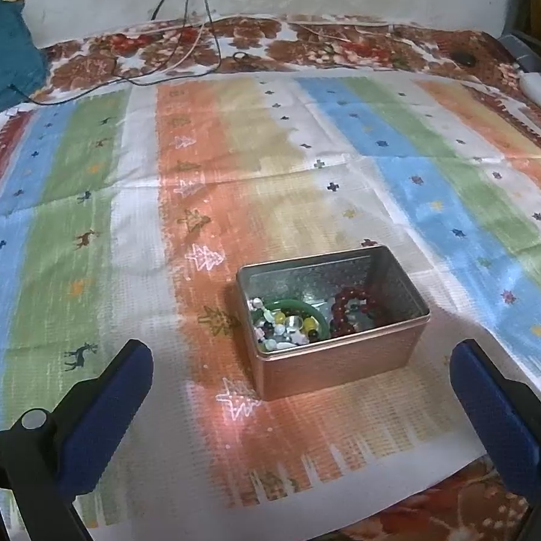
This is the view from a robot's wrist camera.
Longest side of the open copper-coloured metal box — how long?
168 mm

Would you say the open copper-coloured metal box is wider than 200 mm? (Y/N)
N

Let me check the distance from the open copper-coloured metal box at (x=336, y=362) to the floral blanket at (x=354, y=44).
1009 mm

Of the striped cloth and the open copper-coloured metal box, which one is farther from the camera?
the striped cloth

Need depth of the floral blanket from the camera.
994 mm

